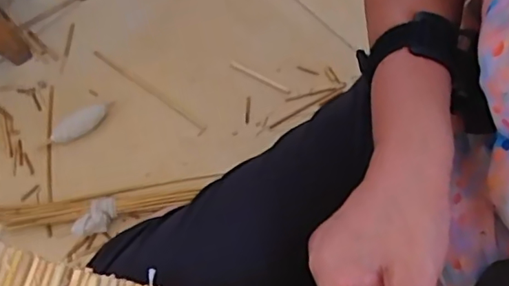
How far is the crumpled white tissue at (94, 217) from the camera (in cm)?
77.7
